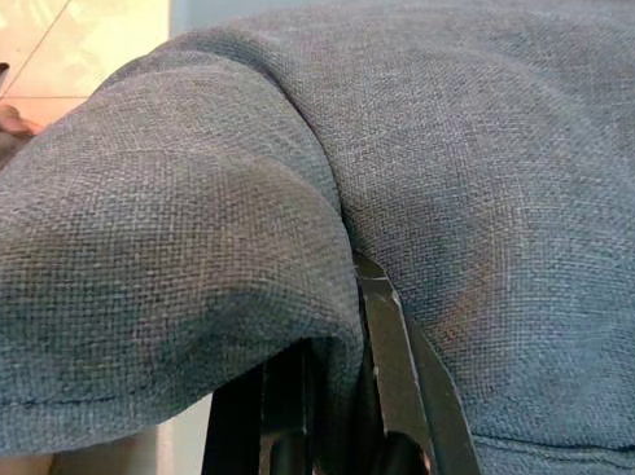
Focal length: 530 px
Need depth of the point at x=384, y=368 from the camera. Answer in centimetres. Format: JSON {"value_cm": 7.0}
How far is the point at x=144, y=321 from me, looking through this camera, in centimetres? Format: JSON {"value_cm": 5.7}
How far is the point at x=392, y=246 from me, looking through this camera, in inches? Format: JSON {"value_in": 3.9}
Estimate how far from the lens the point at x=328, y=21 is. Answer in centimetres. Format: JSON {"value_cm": 14.1}
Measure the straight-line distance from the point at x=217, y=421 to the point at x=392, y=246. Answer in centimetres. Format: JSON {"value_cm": 4.8}
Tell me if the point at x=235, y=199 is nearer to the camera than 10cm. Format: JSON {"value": true}
